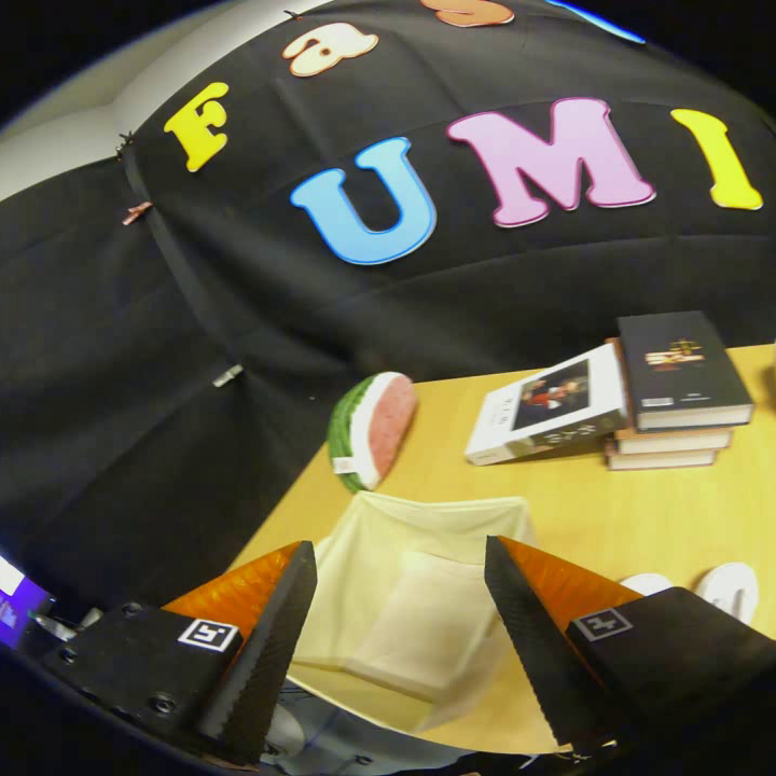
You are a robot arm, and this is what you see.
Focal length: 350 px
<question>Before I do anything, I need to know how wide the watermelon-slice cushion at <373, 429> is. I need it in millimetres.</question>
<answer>144 millimetres</answer>
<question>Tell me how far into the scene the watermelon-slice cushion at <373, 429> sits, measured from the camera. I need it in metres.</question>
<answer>0.614 metres</answer>
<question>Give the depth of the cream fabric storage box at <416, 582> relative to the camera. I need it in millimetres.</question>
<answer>399 millimetres</answer>
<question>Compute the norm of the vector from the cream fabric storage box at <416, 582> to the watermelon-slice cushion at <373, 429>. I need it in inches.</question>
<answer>12.2 inches</answer>
